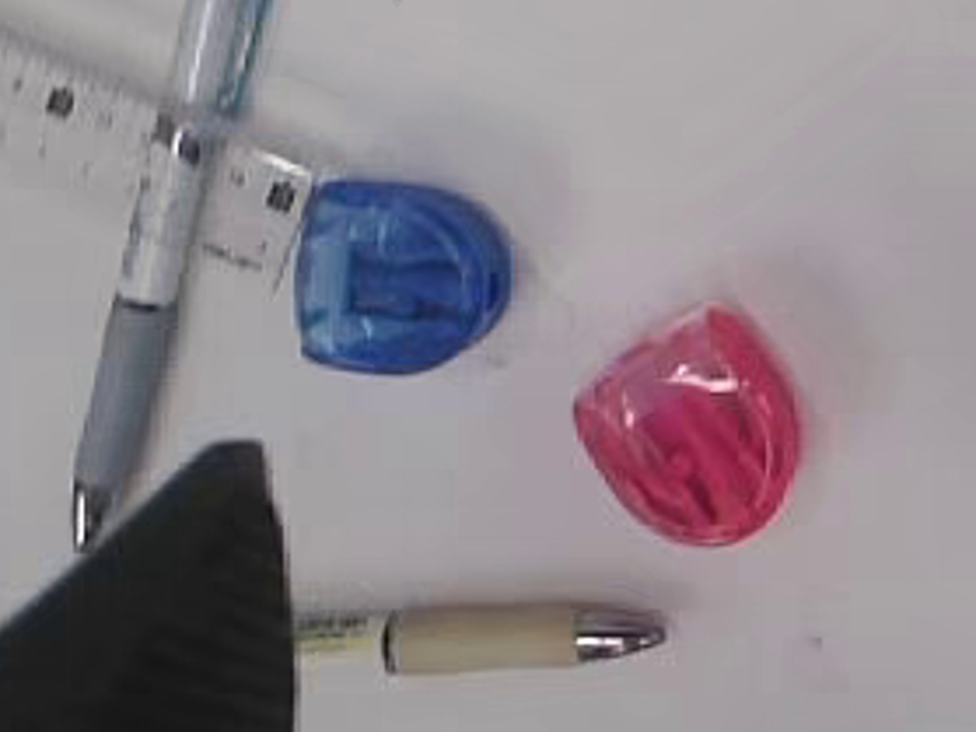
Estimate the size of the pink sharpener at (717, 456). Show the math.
Real span: about 4.0 cm
Edge pixels: (640, 342), (761, 522)
Span in pixels = sqrt((761 - 640)^2 + (522 - 342)^2) = 217 px
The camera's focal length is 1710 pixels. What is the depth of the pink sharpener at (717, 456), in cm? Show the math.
Distance = focal length * real span / span in pixels = 1710 * 4.0 / 217 = 31.5 cm
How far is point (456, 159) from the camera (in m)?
0.344
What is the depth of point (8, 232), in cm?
36.2
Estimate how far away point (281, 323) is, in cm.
35.2
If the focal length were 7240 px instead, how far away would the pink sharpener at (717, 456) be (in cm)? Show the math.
Distance = focal length * real span / span in pixels = 7240 * 4.0 / 217 = 133.5 cm
